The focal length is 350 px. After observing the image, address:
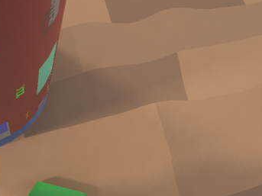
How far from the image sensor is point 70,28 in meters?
0.176

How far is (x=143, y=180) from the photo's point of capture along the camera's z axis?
16.4cm

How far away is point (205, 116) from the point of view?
0.183 meters

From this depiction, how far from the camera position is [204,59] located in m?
0.193

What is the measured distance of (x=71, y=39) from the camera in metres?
0.175

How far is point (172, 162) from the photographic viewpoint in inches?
6.73
